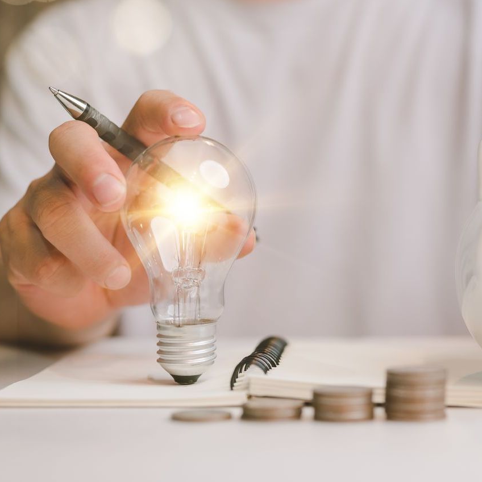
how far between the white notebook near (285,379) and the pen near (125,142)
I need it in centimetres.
13.7 centimetres
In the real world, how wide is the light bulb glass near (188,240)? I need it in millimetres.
51 millimetres
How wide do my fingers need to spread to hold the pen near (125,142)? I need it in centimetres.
1.0 centimetres
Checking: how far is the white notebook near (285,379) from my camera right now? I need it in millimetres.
498 millimetres
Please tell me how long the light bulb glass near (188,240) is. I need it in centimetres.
10.9 centimetres
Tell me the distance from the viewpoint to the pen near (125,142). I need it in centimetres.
55.1 centimetres
